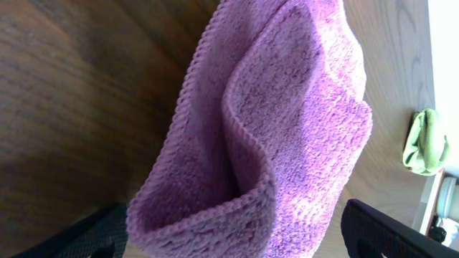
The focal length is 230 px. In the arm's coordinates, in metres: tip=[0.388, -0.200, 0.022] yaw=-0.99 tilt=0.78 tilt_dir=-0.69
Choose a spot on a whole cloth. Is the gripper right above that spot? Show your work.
Whole cloth: pixel (244, 169)
Where the gripper would land: (228, 211)
Error right in the picture ≈ -0.003 m
Error up in the picture ≈ 0.022 m
Picture right, in the arm's axes = (cos(yaw), sin(yaw)) = (cos(-0.99), sin(-0.99)) = (0.549, -0.836)
Picture up, in the arm's axes = (-sin(yaw), cos(yaw)) = (0.836, 0.549)
Move = error right × picture right + error up × picture up = -0.003 × (0.549, -0.836) + 0.022 × (0.836, 0.549) = (0.017, 0.015) m
New position = tip + move = (0.388, -0.200) + (0.017, 0.015) = (0.405, -0.185) m
Distance to move = √(0.017² + 0.015²) = 0.023 m
Lined up (within 0.02 m)? 0.023 ≥ 0.02, so no
